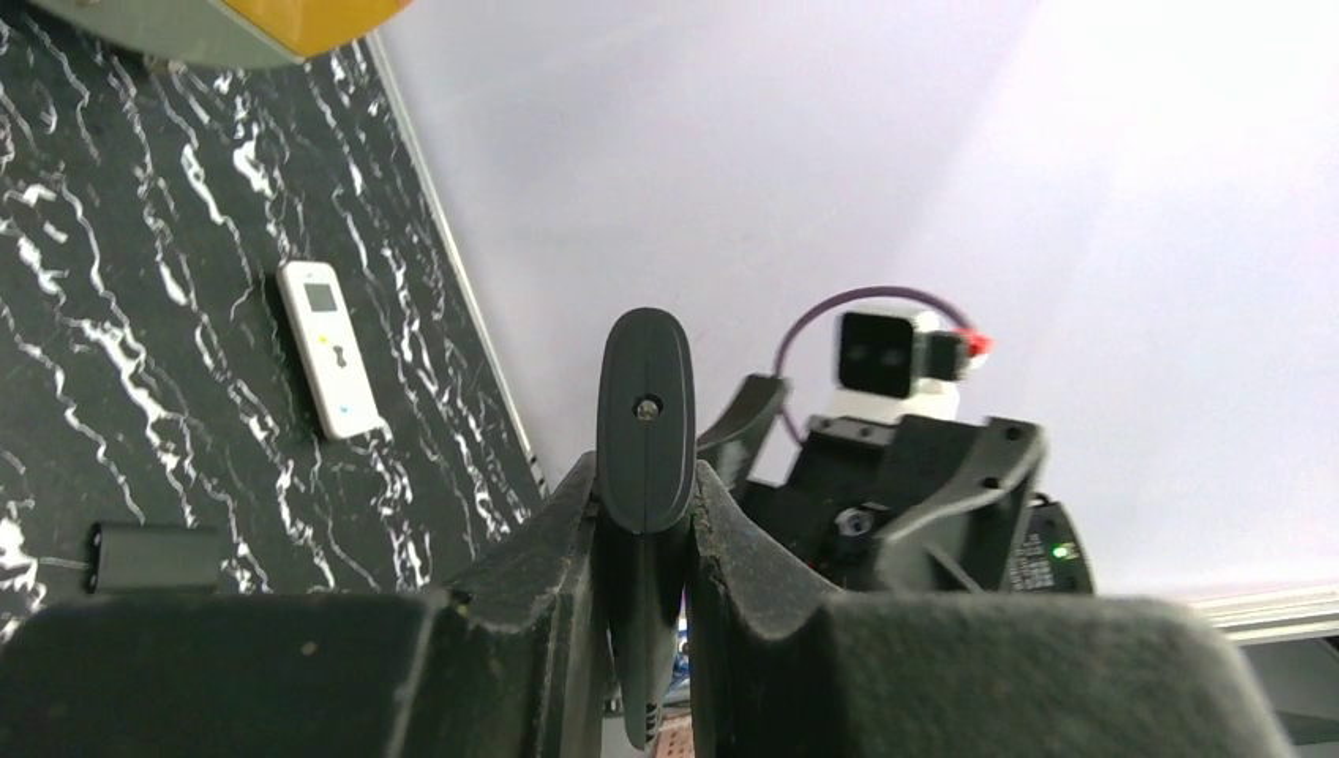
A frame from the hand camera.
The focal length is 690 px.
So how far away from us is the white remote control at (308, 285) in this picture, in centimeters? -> 49.6 cm
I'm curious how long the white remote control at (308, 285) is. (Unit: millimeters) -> 133 mm
